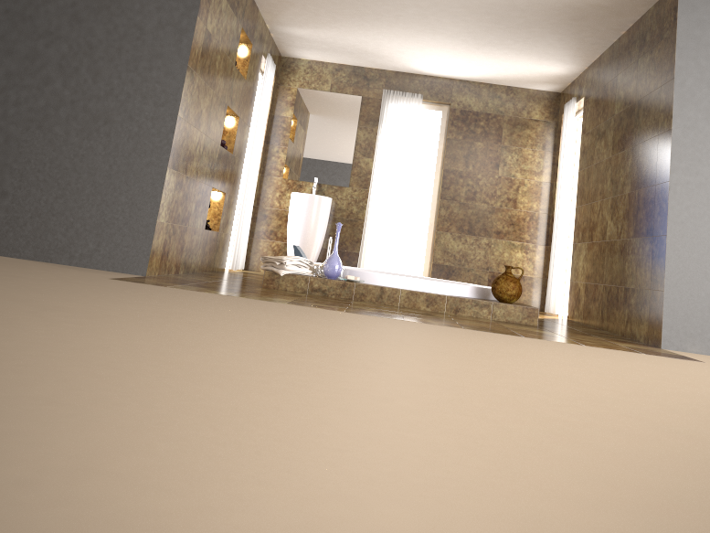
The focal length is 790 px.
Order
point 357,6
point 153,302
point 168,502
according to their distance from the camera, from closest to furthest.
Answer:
1. point 168,502
2. point 153,302
3. point 357,6

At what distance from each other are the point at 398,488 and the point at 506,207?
8099 millimetres

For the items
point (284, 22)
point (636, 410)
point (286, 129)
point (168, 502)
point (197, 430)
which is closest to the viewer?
point (168, 502)

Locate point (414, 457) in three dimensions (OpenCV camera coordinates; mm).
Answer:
(98, 299, 1389)

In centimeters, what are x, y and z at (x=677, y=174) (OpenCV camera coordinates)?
(216, -60, 522)

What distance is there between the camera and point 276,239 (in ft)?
30.0

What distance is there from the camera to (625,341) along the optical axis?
18.0 feet

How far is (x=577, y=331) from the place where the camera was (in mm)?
5908

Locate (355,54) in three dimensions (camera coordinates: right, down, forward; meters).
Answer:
(-0.01, -2.33, 8.58)

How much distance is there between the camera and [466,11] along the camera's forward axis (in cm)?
654

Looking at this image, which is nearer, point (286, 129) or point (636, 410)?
point (636, 410)

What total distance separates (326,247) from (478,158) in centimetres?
201

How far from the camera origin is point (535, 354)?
142 inches

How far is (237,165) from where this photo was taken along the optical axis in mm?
7653

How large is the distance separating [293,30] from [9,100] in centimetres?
334

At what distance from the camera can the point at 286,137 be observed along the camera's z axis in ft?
30.0

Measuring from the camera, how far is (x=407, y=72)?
9.09m

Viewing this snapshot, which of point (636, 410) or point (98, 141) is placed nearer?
point (636, 410)

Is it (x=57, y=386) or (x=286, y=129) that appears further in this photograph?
(x=286, y=129)

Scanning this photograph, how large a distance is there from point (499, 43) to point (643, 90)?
1874 mm

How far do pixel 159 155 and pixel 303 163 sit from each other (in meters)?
3.88

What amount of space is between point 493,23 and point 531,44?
661 mm

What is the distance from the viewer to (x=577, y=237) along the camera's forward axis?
770 centimetres
